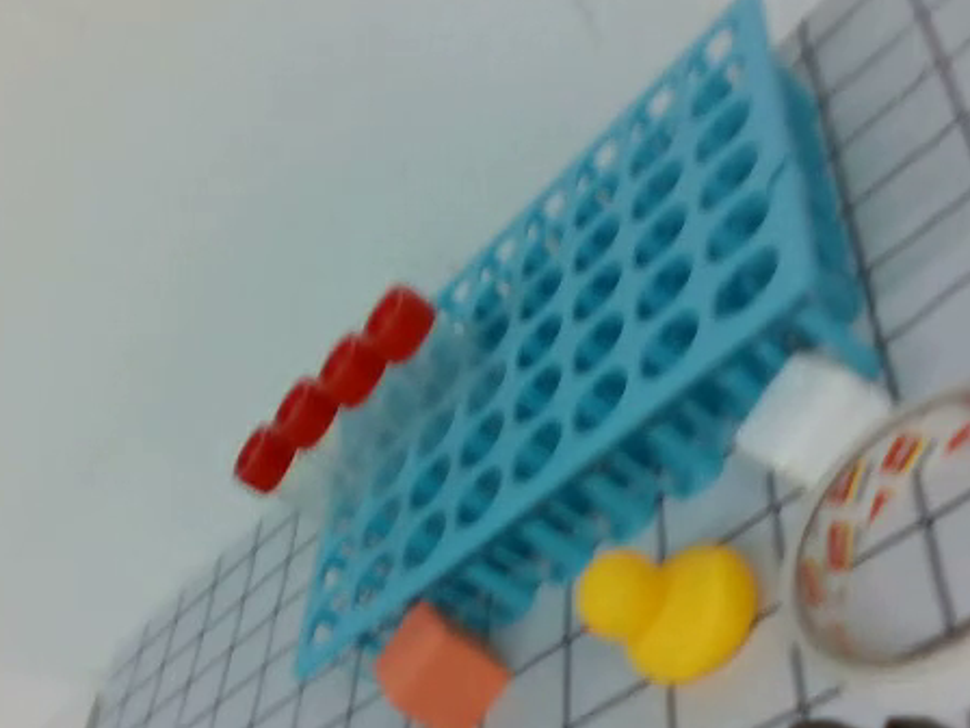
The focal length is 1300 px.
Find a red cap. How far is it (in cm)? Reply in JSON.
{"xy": [401, 319], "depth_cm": 53.1}
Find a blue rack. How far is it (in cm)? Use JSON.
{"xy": [633, 313], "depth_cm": 46.6}
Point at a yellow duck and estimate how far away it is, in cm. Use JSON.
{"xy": [680, 612], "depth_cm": 40.6}
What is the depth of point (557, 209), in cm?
59.6
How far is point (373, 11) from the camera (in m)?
0.60
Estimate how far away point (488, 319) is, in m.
0.58
